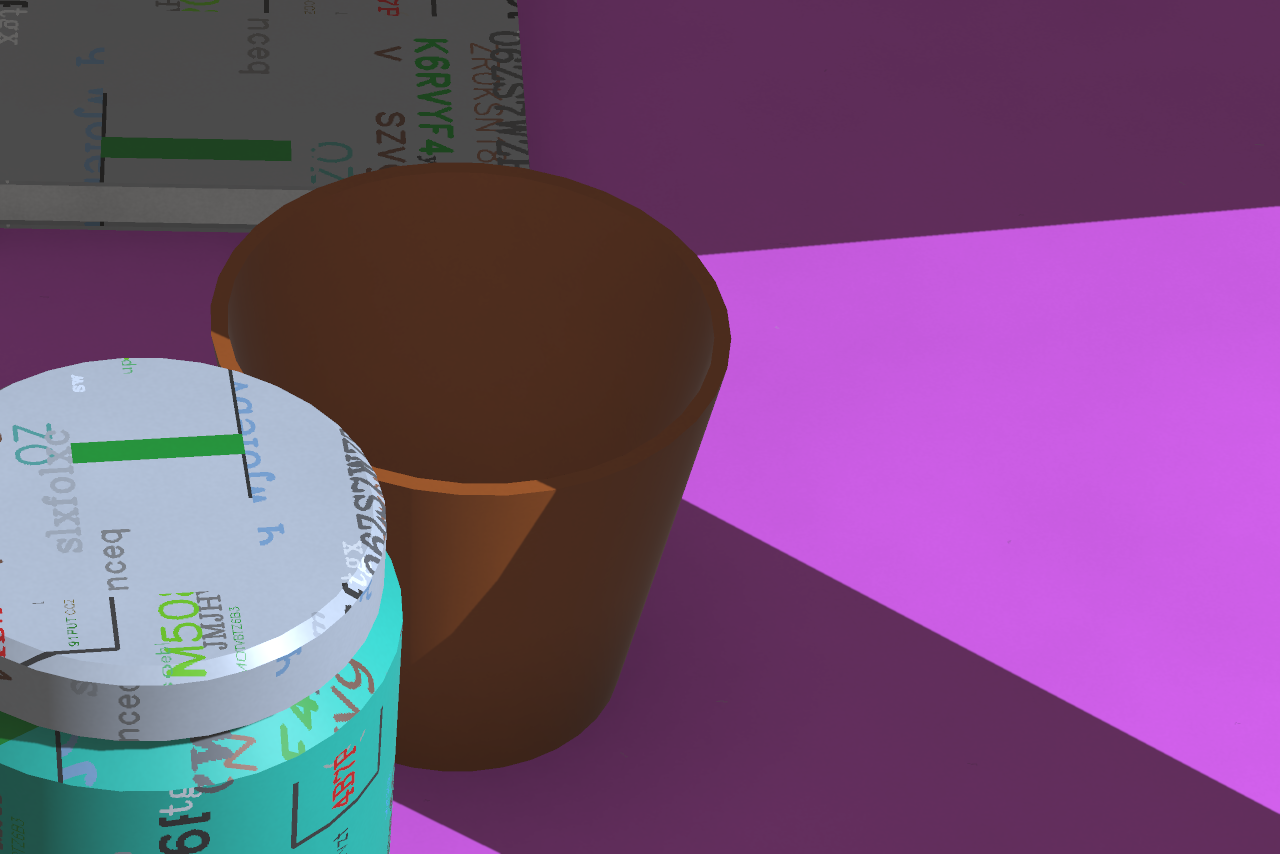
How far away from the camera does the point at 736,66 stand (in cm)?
100.9

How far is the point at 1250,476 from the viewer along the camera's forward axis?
0.92 metres

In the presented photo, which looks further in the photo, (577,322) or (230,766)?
(577,322)

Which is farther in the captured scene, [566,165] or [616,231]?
[566,165]

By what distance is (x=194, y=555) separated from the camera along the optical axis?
67.0 centimetres

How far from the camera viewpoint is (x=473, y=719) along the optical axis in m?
0.83

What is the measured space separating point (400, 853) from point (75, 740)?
16.9 centimetres

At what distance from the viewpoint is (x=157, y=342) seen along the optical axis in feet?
3.03

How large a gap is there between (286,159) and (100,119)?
40 mm

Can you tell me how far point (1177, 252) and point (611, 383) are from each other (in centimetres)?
16.9

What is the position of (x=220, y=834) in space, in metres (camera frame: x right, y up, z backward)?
(-0.061, -0.059, -0.670)

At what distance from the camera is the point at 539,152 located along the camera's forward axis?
981 mm

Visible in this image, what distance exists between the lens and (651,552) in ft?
2.69

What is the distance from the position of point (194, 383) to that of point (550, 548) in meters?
0.11

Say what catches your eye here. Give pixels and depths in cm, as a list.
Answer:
- cup (493, 386): 86.6 cm

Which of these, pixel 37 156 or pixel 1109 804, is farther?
pixel 37 156

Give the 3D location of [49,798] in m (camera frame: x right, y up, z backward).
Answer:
(-0.085, -0.053, -0.664)

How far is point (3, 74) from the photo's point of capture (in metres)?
0.97
